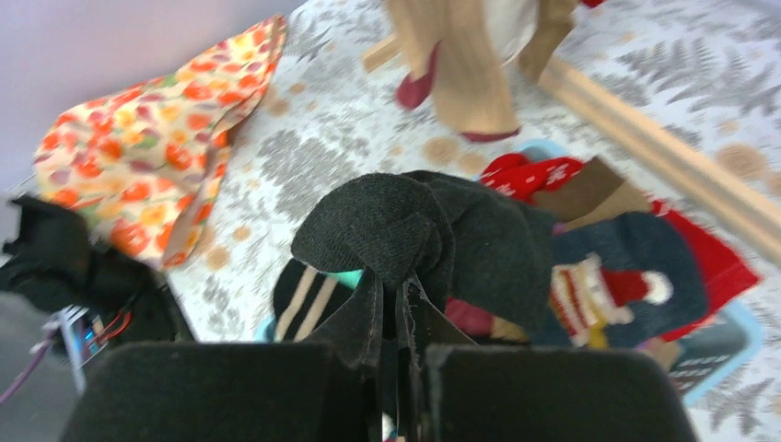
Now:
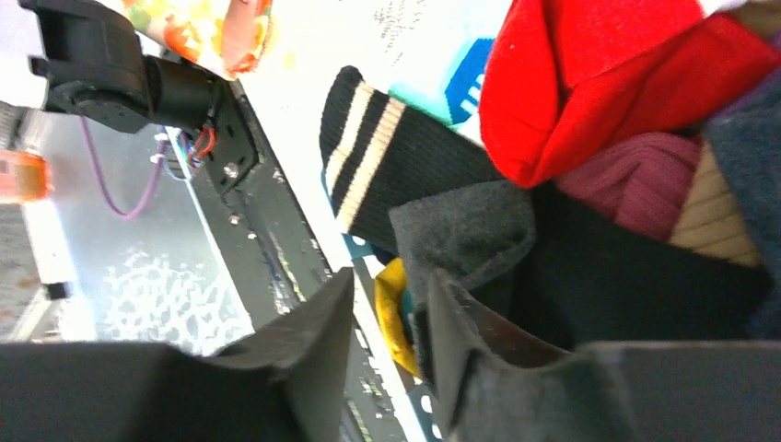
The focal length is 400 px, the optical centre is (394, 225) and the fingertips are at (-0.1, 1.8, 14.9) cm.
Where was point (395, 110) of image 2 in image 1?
[330, 284]
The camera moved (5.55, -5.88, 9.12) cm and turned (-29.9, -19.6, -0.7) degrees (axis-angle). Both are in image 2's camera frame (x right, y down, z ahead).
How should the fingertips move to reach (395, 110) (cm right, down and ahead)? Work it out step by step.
Match in image 1: (330, 284)
Lens distortion: small
With the camera's turn undone = (330, 284) rotated by (29.9, 19.6, 0.7) degrees = (473, 65)
Parallax in x = 473 - 395 = 78 px
Pixels from centre = 473 - 394 = 79 px
Depth = (focal length * move right - pixels from centre * move ahead) / parallax = (400 * 5.55 - 79 * 9.12) / 78 = (2220 - 720.48) / 78 = 1499.52 / 78 = 19.2 cm
Right of the camera = (x - centre x) * depth / focal length = (395 - 394) * 19.2 / 400 = 0.0 cm
Down from the camera = (y - centre y) * depth / focal length = (110 - 225) * 19.2 / 400 = -5.5 cm
Offset = (right, down, depth) - fingertips = (0.0, -5.5, 19.2) - (-0.1, 1.8, 14.9) = (0.1, -7.3, 4.3) cm
Between the fingers? no
